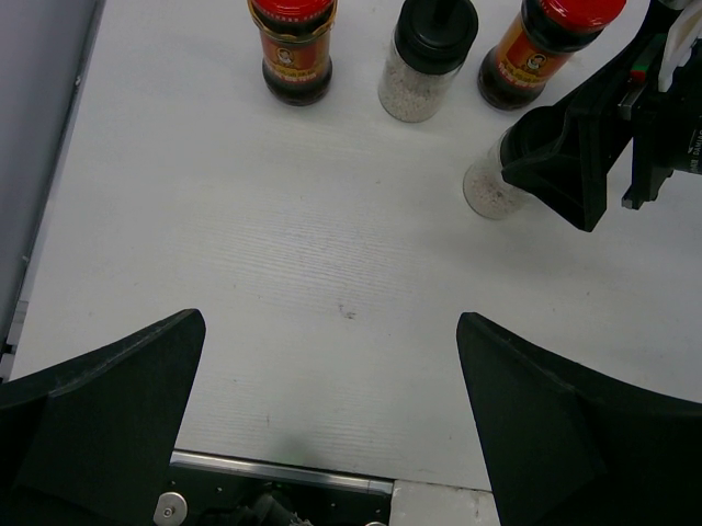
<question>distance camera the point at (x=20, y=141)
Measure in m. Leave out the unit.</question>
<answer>0.394</answer>
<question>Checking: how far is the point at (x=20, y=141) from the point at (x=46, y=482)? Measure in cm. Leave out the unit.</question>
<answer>43.8</answer>
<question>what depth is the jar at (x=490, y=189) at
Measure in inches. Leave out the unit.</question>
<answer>14.2</answer>
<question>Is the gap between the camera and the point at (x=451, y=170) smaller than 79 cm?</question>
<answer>Yes</answer>
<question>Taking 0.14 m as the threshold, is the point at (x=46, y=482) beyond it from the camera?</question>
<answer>No</answer>
